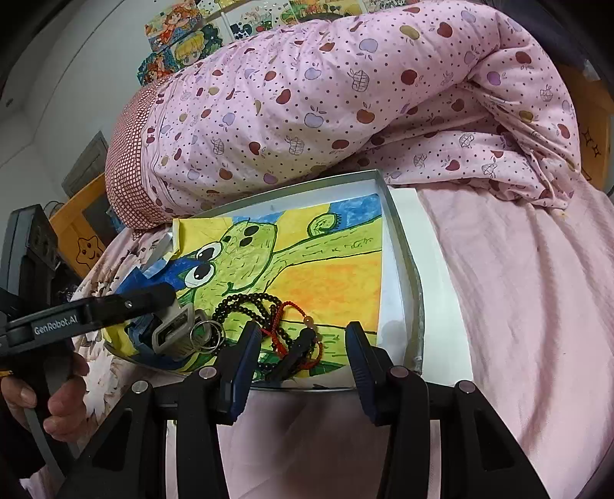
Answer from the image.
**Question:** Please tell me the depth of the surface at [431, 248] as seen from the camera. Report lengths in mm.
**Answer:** roughly 204 mm

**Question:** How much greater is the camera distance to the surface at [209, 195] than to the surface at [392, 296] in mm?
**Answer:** roughly 152 mm

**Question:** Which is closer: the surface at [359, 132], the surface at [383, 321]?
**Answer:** the surface at [383, 321]

